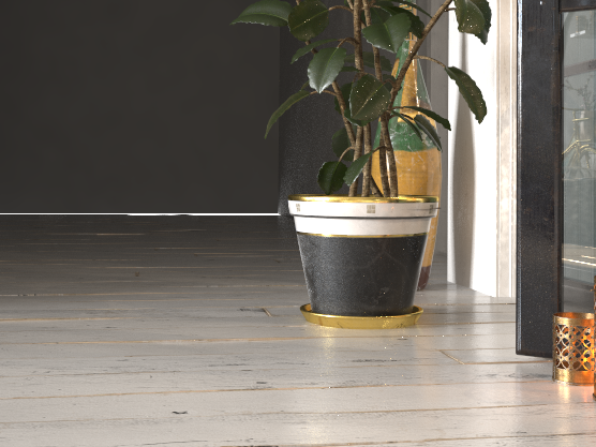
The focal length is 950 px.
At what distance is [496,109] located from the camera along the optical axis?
271 centimetres

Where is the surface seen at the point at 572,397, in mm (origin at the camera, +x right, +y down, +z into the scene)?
(427, 268, 1491)

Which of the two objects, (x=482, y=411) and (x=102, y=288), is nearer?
(x=482, y=411)

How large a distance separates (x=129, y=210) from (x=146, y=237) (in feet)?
10.9

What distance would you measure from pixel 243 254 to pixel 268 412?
2761 millimetres

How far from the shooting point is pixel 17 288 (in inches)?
111

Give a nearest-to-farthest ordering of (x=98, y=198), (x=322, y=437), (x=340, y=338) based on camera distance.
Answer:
(x=322, y=437), (x=340, y=338), (x=98, y=198)

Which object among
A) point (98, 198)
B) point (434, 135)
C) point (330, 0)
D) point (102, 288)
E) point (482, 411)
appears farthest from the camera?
point (98, 198)

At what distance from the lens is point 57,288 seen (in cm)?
283

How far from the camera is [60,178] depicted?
8381 mm

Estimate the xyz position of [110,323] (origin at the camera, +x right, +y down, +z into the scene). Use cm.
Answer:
(-43, 23, 220)

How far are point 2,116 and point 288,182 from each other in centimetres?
258

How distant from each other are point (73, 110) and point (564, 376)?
7317 millimetres

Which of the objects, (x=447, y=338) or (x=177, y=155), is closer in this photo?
(x=447, y=338)

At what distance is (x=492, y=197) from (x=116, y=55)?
20.5ft

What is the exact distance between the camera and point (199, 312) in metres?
2.37

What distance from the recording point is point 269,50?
863 cm

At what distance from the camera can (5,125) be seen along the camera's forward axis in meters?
8.28

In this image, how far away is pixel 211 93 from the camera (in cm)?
856

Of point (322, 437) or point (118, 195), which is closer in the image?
point (322, 437)

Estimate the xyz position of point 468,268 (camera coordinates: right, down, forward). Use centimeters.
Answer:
(53, 14, 294)

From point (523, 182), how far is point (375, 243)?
446mm

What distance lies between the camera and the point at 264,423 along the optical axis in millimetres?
1312
